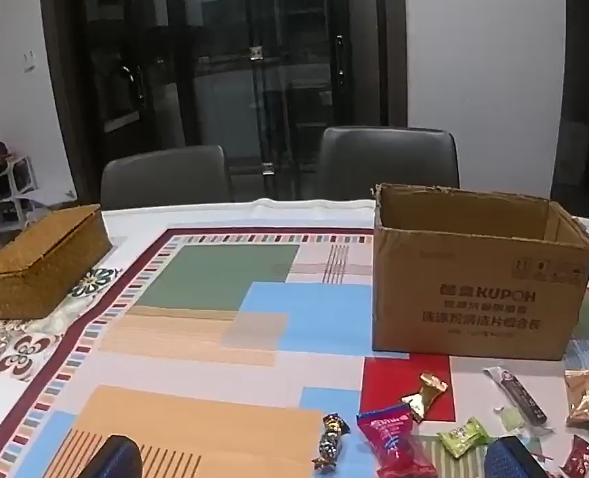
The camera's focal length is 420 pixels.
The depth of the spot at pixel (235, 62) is 63.8 inches.
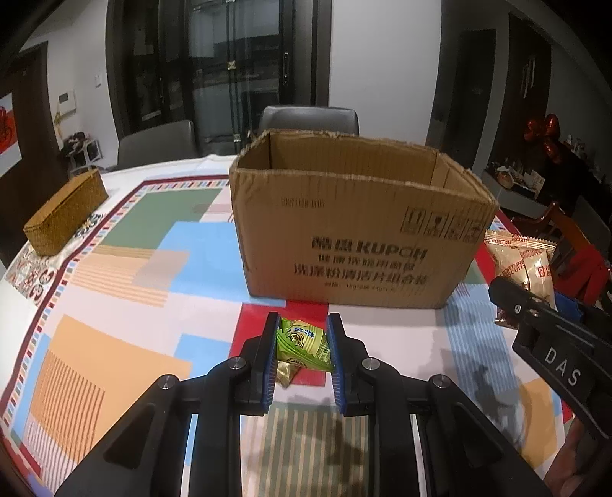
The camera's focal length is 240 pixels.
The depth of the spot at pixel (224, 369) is 2.7 inches.
